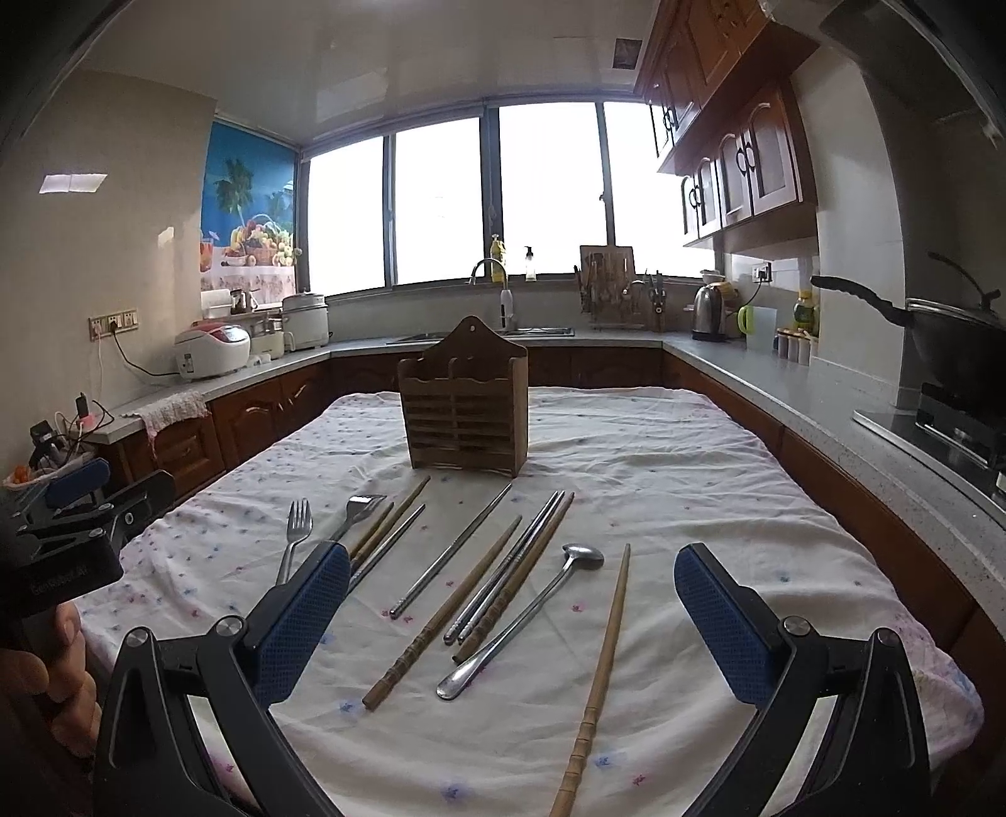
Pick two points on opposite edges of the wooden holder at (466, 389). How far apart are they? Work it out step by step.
True span ≈ 19.2 cm
Opposite edges: (463, 319), (463, 467)
Span in the image = 467 - 319 = 148 px
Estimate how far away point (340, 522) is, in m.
0.361
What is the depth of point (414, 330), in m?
2.146
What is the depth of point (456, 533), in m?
0.347
